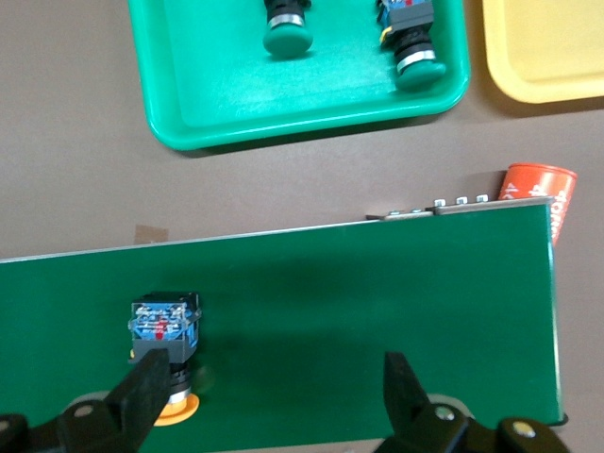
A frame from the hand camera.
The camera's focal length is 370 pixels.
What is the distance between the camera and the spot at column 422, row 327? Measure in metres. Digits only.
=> 0.244
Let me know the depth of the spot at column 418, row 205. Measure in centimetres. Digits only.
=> 30.7
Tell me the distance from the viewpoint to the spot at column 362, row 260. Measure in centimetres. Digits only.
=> 24.2
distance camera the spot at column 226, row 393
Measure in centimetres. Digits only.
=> 25.0
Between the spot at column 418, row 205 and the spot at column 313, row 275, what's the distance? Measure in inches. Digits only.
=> 4.8
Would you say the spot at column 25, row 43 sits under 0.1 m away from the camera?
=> No.
